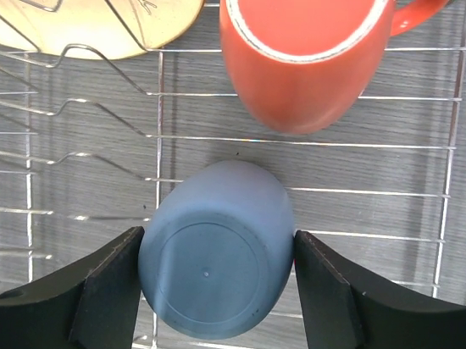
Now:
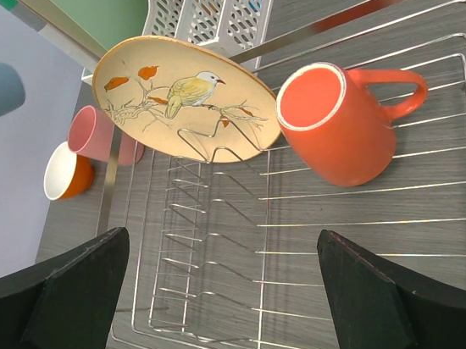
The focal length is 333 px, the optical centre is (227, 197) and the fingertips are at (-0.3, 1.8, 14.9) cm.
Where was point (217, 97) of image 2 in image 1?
out of view
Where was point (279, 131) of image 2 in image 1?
[188, 24]
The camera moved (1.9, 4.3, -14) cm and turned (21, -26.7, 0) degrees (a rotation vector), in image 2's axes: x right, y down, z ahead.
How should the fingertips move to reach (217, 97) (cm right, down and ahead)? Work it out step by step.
In image 1: out of view, so can't triangulate
Estimated depth ≈ 34.3 cm
Right of the camera = (x - centre x) * depth / focal length = (217 - 227) * 34.3 / 333 = -1.0 cm
Down from the camera = (y - centre y) * depth / focal length = (97 - 197) * 34.3 / 333 = -10.3 cm
From the fingertips = (right, down, depth) - fingertips = (-1.0, -10.3, 34.3) - (-0.3, 1.8, 14.9) = (-0.7, -12.1, 19.4) cm
Between the fingers? no
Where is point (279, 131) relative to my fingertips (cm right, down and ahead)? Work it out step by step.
In image 1: (188, 24)
Lens distortion: small
With the camera's turn undone = (188, 24) rotated by (-21, 26.7, 0) degrees = (346, 156)
Parallax in x = 346 - 279 = 67 px
Pixels from centre = 346 - 227 = 119 px
Depth = (focal length * move right - pixels from centre * move ahead) / parallax = (333 * 1.9 - 119 * (-14)) / 67 = (632.7 - (-1666)) / 67 = 2298.7 / 67 = 34.3 cm
Right of the camera = (x - centre x) * depth / focal length = (279 - 227) * 34.3 / 333 = 5.4 cm
Down from the camera = (y - centre y) * depth / focal length = (131 - 197) * 34.3 / 333 = -6.8 cm
From the fingertips = (right, down, depth) - fingertips = (5.4, -6.8, 34.3) - (-0.3, 1.8, 14.9) = (5.7, -8.6, 19.4) cm
Between the fingers? no
